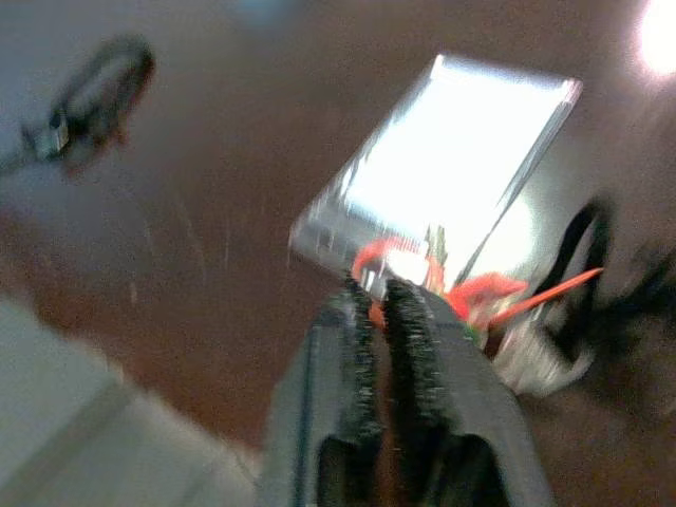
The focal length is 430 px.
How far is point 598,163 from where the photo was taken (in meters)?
0.138

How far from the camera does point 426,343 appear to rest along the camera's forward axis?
8.0cm

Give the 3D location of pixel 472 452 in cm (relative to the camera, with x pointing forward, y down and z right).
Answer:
(6.5, 3.0, 2.0)

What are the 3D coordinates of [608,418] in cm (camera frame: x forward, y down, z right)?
(10.1, 3.9, 6.3)

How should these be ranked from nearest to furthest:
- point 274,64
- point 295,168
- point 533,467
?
point 533,467 → point 295,168 → point 274,64

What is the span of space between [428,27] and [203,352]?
0.566 feet

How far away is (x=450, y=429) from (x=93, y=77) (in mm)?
289

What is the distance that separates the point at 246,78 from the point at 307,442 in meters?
0.198

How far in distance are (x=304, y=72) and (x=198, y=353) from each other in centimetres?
14.0

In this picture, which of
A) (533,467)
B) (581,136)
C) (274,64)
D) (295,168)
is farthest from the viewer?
(274,64)

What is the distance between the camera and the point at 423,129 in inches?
6.59

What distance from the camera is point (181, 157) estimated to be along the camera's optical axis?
20.0 cm

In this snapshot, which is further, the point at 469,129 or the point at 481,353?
the point at 469,129

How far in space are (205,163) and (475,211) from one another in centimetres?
12.1

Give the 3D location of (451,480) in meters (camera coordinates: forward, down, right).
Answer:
(0.067, 0.035, 0.017)

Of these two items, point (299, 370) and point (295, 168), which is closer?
point (299, 370)

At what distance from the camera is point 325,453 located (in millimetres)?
63

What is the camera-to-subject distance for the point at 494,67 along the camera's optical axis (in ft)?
0.570

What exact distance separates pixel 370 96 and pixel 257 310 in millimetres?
104

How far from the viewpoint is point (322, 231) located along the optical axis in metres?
0.156

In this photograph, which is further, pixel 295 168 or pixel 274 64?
pixel 274 64

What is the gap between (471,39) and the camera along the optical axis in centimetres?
18.7

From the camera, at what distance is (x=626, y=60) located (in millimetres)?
157
